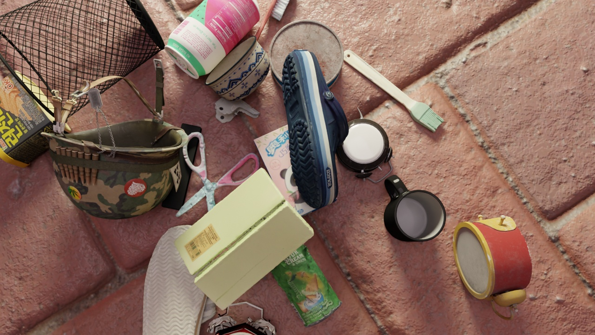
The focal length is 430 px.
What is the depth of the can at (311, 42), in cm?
75.5
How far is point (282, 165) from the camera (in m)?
0.712
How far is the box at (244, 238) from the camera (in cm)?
64.0
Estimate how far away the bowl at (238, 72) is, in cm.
72.2
